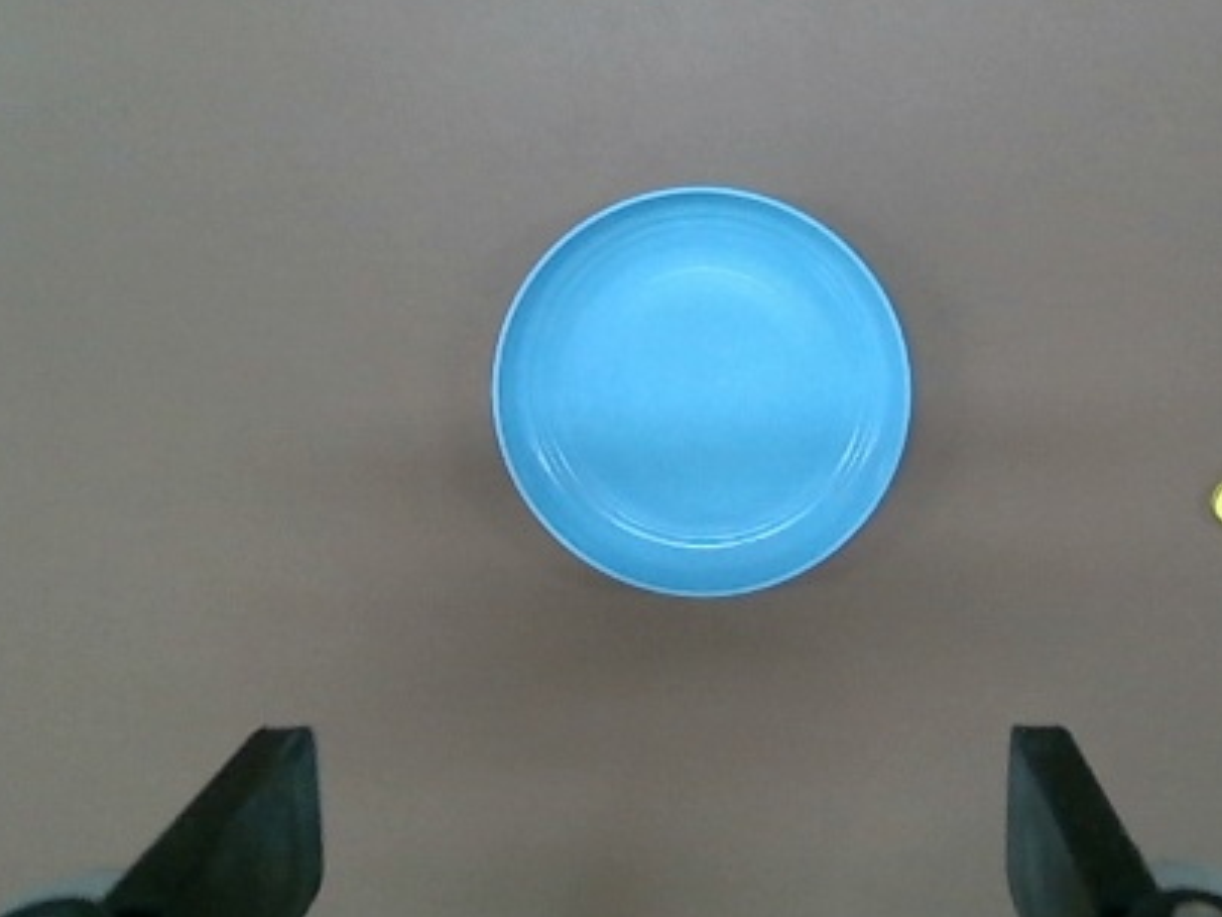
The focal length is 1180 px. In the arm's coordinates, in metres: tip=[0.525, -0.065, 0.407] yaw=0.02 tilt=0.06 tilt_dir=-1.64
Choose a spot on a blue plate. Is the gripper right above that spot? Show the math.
Blue plate: at (700, 388)
Where the gripper would land: (725, 310)
Offset right in the picture: about -0.013 m
Offset up in the picture: about -0.039 m
Picture right, in the arm's axes = (cos(yaw), sin(yaw)) = (cos(0.02), sin(0.02)) = (1.000, 0.020)
Picture up, in the arm's axes = (-sin(yaw), cos(yaw)) = (-0.020, 1.000)
Move = offset right * picture right + offset up * picture up = -0.013 * (1.000, 0.020) + (-0.039) * (-0.020, 1.000) = (-0.012, -0.039) m
Goal = tip + move = (0.525, -0.065) + (-0.012, -0.039) = (0.513, -0.104) m
Distance to move = sqrt((-0.012)^2 + (-0.039)^2) = 0.041 m
Lined up (within 0.02 m)? 0.041 >= 0.02, so no
